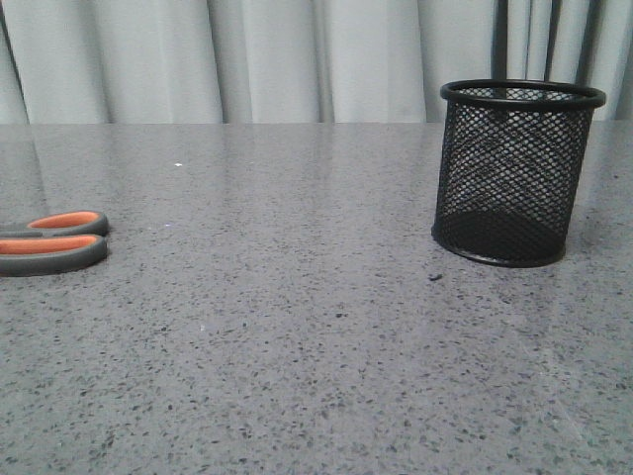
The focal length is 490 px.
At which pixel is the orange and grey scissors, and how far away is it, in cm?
(63, 241), 30.4 cm
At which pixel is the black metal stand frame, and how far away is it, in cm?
(499, 58), 76.5 cm
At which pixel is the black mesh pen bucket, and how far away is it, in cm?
(512, 150), 26.3 cm
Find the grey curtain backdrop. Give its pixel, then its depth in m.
(62, 61), 0.638 m
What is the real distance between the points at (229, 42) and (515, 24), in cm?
38.6
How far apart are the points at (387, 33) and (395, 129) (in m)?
0.123
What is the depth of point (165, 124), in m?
0.711
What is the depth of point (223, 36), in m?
0.680
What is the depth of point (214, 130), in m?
0.678
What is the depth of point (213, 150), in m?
0.686
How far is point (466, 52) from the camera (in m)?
0.674
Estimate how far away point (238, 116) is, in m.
0.715
